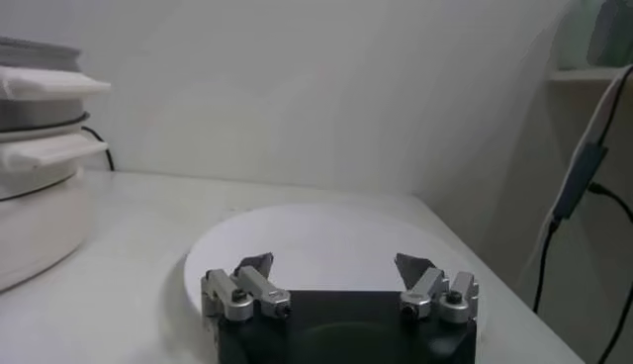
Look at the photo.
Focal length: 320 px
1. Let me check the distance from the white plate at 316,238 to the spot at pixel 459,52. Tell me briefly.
Best guess: 17.7 inches.
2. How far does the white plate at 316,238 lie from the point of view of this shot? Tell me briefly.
Roughly 17.4 inches.
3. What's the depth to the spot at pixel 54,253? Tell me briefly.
I'd say 12.9 inches.
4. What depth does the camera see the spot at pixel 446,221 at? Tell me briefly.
28.4 inches from the camera.
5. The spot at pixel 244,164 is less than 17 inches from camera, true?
no
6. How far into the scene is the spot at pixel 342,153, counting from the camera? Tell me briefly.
26.0 inches or so.
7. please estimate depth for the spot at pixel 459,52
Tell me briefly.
I'd say 24.0 inches.
